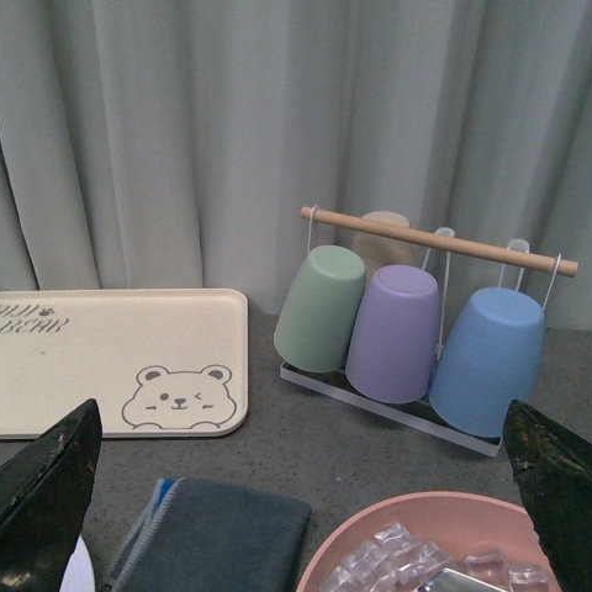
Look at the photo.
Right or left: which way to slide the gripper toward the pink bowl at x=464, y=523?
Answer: right
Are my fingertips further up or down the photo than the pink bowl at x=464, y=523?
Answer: up
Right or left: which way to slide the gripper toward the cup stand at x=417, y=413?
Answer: right
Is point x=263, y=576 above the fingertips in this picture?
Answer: no
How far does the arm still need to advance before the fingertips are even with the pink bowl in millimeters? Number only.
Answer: 117
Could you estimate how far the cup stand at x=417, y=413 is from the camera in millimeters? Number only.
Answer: 472
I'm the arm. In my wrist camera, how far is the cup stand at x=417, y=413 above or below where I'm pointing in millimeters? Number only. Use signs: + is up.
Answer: -260
